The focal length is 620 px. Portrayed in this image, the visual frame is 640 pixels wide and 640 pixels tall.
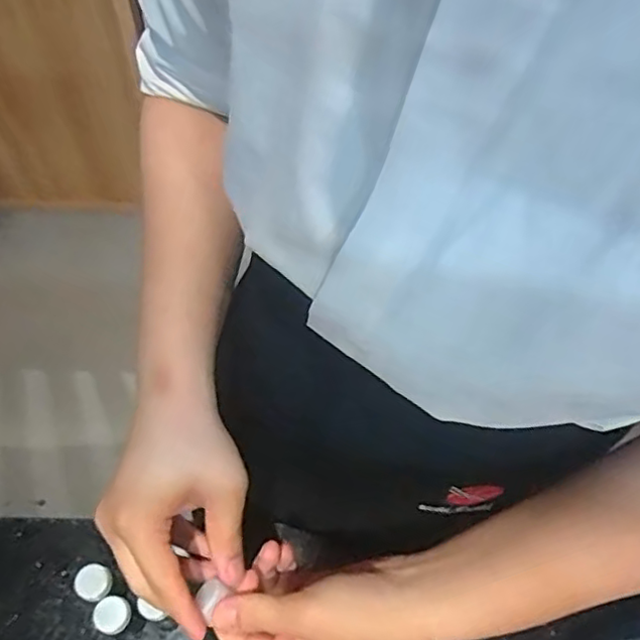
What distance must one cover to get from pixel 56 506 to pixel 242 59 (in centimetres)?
139.3

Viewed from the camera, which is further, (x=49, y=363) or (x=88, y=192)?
(x=88, y=192)

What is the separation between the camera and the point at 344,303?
299 mm

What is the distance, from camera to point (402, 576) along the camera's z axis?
378mm

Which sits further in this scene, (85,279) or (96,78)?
(85,279)

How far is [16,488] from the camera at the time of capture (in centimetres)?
145.5

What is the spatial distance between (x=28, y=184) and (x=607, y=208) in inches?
74.26

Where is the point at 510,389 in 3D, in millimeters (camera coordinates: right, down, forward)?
(91, 33, 295)

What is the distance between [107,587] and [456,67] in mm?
457

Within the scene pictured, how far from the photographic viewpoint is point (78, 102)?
1.61 m

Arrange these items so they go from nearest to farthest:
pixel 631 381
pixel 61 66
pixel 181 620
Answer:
pixel 631 381 < pixel 181 620 < pixel 61 66

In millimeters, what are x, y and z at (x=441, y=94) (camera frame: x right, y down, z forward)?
(44, -81, 223)

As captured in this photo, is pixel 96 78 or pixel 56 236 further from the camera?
pixel 56 236

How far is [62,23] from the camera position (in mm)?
1441

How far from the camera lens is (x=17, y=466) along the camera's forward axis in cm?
149.0

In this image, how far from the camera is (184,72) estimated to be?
420 millimetres

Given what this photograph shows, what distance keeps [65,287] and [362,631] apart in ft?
5.31

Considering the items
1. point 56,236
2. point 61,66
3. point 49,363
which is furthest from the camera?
point 56,236

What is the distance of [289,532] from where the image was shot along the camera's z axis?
1.759ft

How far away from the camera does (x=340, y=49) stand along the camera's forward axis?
0.25 meters

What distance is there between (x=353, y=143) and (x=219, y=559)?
26.1cm

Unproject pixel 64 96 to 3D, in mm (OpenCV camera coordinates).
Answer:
(-651, -569, 1593)

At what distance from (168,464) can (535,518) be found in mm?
227
